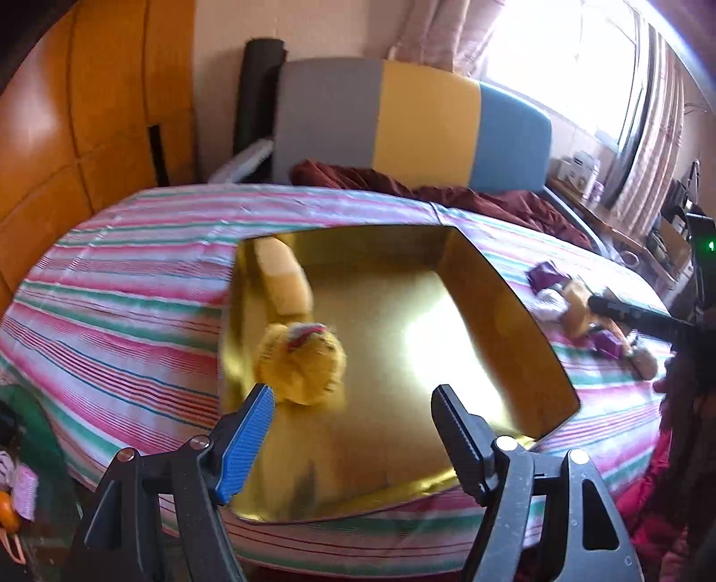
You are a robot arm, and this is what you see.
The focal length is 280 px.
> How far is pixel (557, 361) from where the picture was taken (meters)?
0.196 m
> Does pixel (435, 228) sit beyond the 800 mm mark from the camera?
No
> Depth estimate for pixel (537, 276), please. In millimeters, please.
349 mm
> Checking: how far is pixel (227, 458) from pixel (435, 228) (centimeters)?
33.5 cm
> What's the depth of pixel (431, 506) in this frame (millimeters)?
161 mm
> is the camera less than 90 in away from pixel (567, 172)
Yes
